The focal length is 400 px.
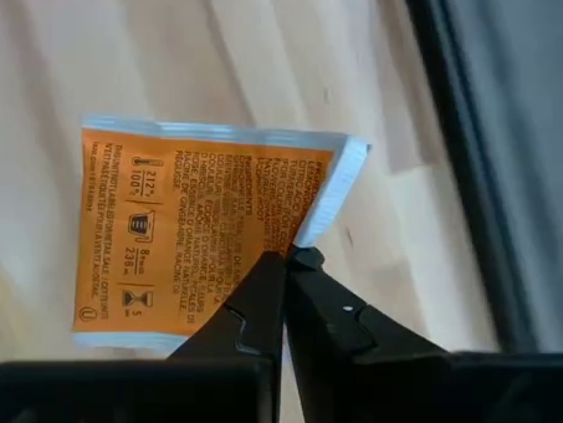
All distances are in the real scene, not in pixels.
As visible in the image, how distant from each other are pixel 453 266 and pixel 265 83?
17.2 cm

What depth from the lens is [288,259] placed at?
0.102 m

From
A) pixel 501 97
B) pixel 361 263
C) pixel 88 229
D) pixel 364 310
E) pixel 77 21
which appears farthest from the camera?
pixel 501 97

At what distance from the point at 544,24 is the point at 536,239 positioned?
0.485 ft

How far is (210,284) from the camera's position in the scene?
118 millimetres

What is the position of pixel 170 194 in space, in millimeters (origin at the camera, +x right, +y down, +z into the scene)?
(-32, -5, 116)

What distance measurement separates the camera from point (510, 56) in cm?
27.9

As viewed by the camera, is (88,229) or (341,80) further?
(341,80)

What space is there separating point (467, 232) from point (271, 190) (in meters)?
0.209

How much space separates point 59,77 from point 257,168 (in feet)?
0.451

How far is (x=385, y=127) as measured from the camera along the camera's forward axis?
0.256 meters

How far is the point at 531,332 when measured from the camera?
29.5 cm

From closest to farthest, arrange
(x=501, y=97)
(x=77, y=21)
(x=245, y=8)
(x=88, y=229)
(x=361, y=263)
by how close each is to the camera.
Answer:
(x=88, y=229)
(x=77, y=21)
(x=245, y=8)
(x=361, y=263)
(x=501, y=97)

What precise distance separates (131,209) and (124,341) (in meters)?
0.039

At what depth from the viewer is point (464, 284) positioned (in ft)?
0.926

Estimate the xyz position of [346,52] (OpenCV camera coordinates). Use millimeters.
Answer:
(38, -95, 245)

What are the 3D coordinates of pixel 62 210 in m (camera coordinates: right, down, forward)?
(-0.107, 0.000, 0.192)

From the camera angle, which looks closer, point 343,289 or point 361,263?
point 343,289

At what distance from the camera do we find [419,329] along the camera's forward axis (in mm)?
271

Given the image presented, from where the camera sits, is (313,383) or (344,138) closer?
(313,383)

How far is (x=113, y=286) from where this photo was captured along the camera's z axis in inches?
4.56

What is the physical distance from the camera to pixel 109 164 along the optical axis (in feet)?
0.373

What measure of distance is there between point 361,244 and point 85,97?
0.570 feet
